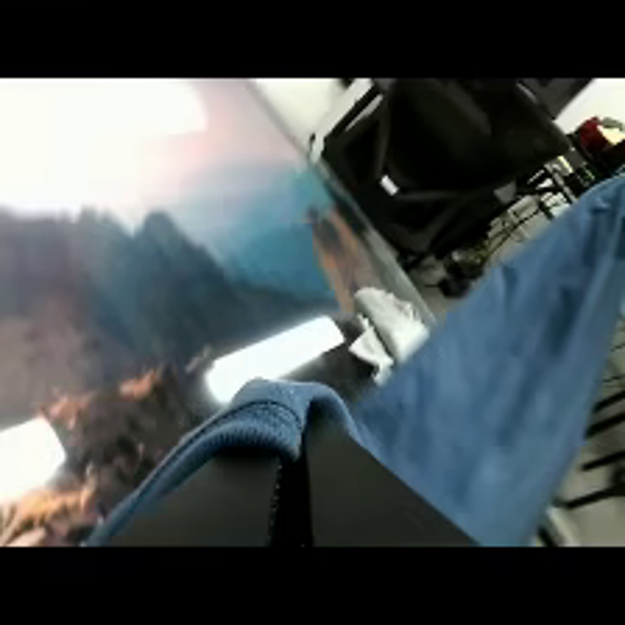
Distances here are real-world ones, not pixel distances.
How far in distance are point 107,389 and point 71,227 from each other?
209 millimetres

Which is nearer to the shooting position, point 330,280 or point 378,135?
point 330,280

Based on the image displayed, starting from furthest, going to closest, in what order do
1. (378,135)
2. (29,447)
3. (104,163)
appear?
(378,135) > (104,163) > (29,447)

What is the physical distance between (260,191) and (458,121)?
1.045 m

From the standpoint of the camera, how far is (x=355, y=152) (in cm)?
207.3

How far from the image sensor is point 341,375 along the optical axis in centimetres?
96.8

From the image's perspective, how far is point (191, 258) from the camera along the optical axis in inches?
34.93

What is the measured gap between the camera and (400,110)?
1.974m

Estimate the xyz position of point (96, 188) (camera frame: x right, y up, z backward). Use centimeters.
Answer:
(-24.4, 17.0, -83.9)

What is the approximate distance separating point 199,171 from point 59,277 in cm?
34.7

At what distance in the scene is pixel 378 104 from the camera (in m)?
2.005

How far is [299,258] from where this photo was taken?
1057 millimetres

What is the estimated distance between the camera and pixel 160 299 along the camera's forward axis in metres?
0.811

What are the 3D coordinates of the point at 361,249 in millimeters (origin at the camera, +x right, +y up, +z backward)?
(125, 132, -1199)

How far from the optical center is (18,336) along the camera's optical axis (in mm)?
658

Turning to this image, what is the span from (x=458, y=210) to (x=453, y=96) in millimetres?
365

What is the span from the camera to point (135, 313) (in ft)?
2.535

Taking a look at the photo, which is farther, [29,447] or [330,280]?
[330,280]

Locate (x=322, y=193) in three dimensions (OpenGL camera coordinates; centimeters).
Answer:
(5.6, 23.6, -121.9)

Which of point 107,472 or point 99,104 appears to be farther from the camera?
point 99,104

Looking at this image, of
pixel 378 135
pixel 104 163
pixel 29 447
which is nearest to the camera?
pixel 29 447

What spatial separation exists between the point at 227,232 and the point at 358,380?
0.946ft

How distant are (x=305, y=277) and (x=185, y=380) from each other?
333mm
